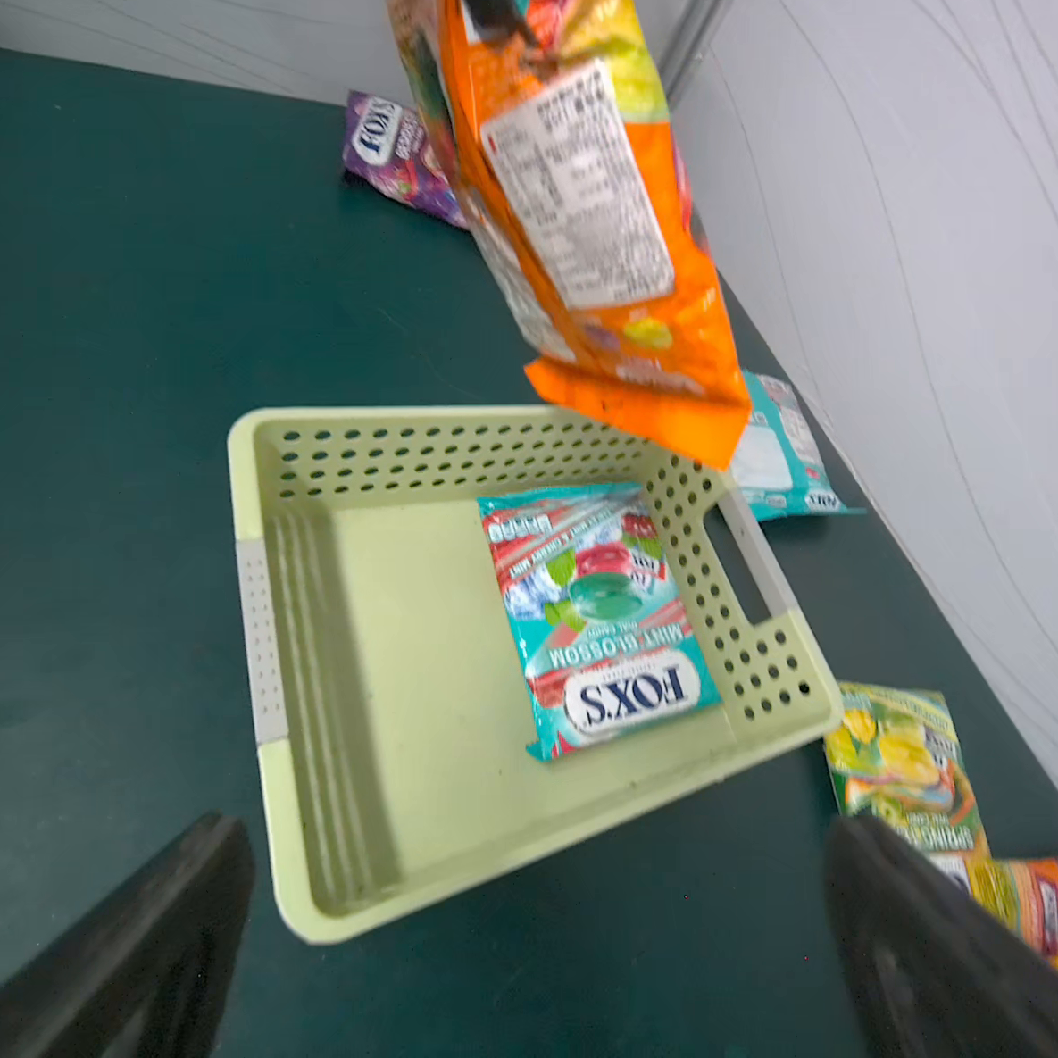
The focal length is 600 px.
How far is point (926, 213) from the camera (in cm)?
56.1
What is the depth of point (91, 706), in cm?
28.0
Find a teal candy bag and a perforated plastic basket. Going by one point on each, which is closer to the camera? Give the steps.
Teal candy bag: pixel (612, 665), depth ~ 38.0 cm
Perforated plastic basket: pixel (411, 799), depth ~ 31.1 cm
Depths: 31.1 < 38.0
Closer: perforated plastic basket
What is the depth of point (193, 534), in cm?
33.9
